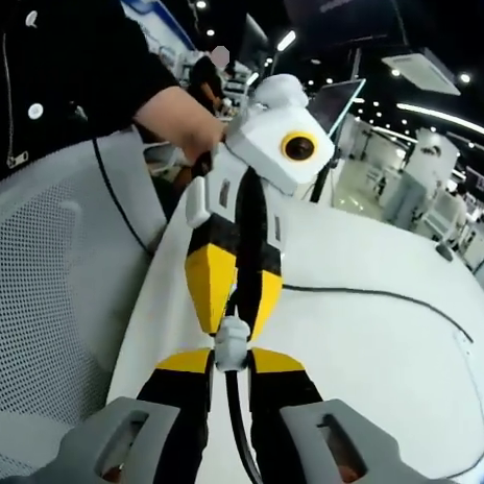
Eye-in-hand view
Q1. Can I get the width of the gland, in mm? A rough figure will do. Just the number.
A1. 17

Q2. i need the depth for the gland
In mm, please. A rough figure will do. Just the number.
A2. 107

